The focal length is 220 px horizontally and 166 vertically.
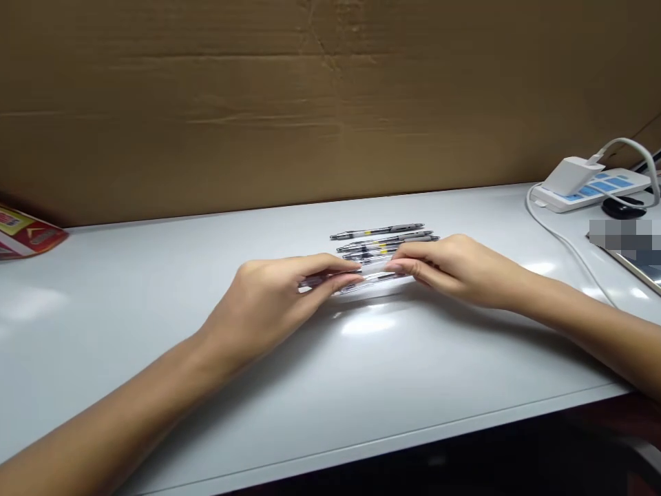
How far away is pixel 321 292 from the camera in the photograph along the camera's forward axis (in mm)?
185

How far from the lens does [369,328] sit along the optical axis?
8.45 inches

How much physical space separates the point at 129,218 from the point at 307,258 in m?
0.370

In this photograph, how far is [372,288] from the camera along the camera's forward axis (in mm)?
247

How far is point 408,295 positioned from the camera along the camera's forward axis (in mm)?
234

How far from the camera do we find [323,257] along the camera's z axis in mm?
174

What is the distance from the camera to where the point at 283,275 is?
0.154 metres

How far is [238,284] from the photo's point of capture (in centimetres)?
16.5

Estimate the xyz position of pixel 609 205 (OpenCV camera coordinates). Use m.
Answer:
(0.447, -0.092, 0.272)

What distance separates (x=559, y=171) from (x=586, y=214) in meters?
0.107

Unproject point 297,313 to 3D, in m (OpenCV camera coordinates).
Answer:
(-0.023, 0.065, 0.170)

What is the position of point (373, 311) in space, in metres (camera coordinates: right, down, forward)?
(0.046, 0.089, 0.225)

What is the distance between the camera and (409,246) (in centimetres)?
18.6

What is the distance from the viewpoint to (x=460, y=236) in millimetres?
171
